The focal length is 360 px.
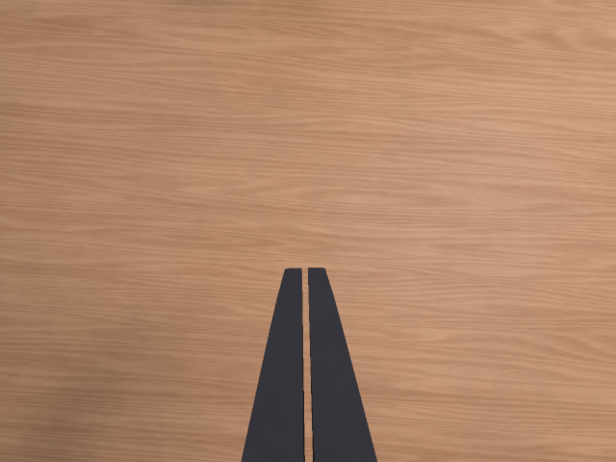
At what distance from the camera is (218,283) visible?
0.238 meters

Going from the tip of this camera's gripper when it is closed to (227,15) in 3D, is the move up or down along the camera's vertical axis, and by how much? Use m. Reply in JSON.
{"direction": "up", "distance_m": 0.164}

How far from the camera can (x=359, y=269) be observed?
241 mm

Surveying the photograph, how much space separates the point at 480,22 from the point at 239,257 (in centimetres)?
23.9

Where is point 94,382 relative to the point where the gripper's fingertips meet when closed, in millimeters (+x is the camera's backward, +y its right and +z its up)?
(-130, -134, -84)

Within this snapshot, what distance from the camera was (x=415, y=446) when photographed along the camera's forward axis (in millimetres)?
230

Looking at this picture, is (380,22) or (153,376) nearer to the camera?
(153,376)

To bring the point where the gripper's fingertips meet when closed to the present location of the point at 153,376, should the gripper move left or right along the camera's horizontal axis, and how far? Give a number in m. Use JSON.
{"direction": "left", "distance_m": 0.097}

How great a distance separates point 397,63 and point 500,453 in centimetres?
26.8

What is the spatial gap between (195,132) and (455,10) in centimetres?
20.5

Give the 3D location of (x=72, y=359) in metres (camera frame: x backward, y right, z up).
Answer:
(-0.231, -0.150, -0.082)

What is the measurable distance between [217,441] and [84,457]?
8.2 centimetres

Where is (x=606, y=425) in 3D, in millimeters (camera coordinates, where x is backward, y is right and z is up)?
(-235, 193, -126)

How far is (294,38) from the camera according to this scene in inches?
10.10

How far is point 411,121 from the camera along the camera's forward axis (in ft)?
0.828

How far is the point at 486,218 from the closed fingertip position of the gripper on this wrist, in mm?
192

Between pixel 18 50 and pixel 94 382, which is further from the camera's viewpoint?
pixel 18 50

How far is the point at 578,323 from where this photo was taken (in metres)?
0.241

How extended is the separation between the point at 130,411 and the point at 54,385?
51 mm

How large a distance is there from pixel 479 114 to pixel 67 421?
1.107ft

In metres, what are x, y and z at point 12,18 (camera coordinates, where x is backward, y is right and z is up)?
(-0.253, -0.206, 0.148)

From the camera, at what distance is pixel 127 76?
0.251 metres

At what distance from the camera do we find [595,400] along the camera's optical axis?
0.774 ft

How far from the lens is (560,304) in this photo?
242mm
